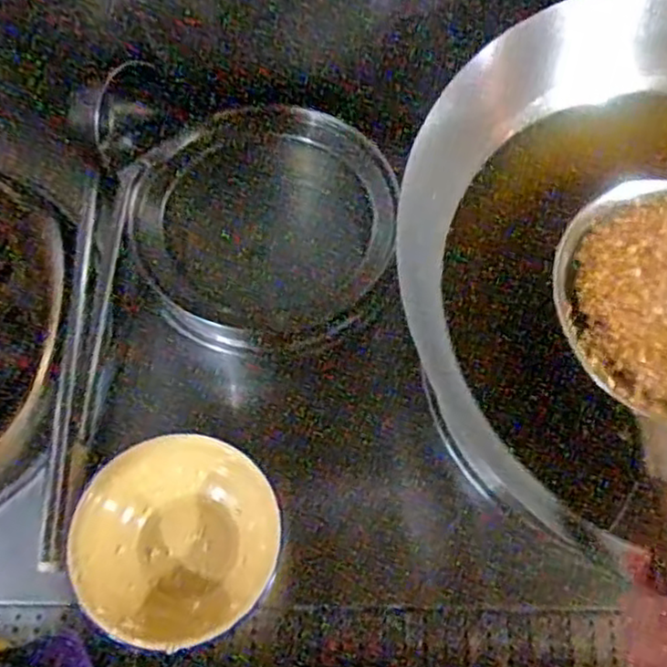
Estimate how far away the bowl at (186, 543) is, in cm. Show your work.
Edges: (170, 434), (170, 654)
Physical span ~ 21.0 cm
Span in the image = 654 - 434 = 220 px
Focal length ~ 700 px
Depth = focal length * physical span / span in the image = 700 * 21.0 / 220 = 66.8 cm
